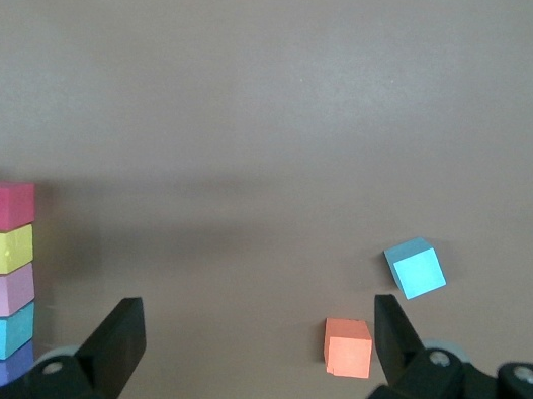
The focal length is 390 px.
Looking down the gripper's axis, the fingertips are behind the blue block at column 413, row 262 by 38.1 centimeters.
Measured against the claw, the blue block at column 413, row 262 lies right.
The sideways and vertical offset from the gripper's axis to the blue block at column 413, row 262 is 19.6 centimeters to the right and 13.5 centimeters down.
